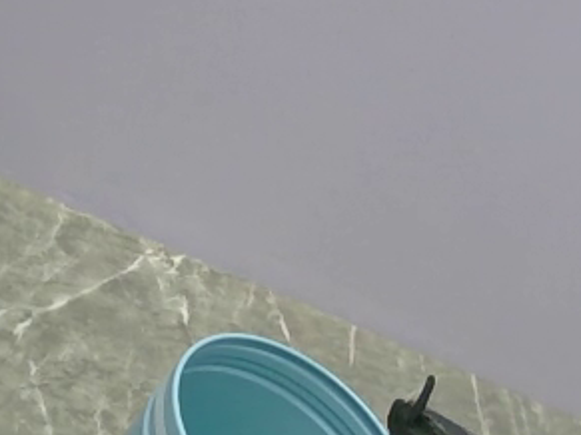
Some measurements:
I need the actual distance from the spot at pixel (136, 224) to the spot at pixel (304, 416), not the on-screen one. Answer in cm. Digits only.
32.7
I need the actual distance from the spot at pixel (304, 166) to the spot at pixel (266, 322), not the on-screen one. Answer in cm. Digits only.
12.7
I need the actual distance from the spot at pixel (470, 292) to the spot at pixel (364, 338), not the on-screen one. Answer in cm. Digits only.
10.3
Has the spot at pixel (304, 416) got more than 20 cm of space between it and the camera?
yes
